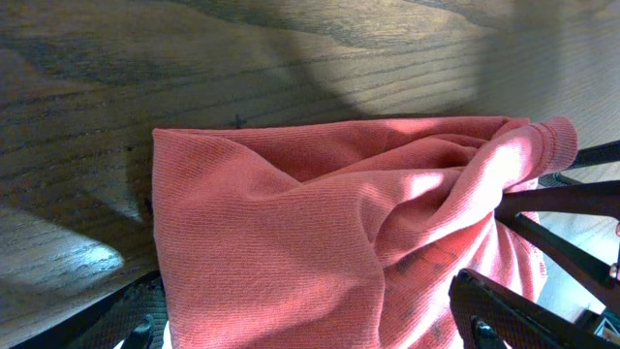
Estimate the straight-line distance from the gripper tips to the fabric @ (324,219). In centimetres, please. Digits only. 2.1
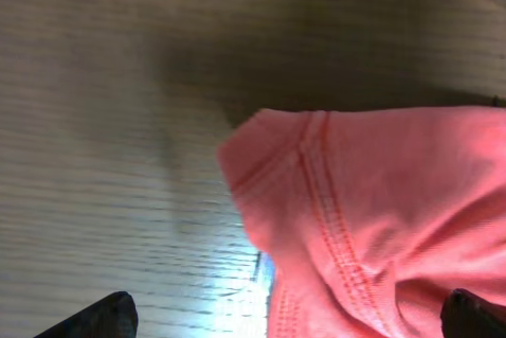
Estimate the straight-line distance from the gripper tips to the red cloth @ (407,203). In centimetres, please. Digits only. 7.2
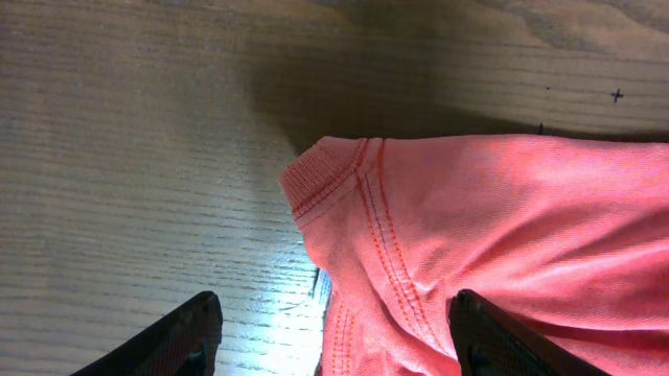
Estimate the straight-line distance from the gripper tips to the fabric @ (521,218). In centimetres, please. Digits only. 9.7
